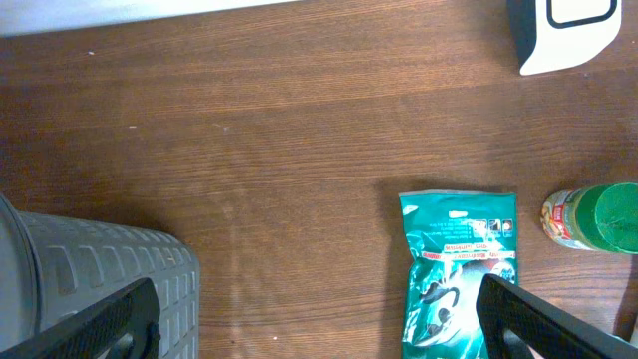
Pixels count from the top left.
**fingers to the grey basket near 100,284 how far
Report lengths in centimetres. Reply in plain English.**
The distance from the fingertips to the grey basket near 100,284 is 16.9cm.

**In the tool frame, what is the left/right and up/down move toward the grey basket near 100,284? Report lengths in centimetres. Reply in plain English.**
The alignment correction needed for the grey basket near 100,284 in the gripper's frame is 13.4cm to the left and 7.1cm down.

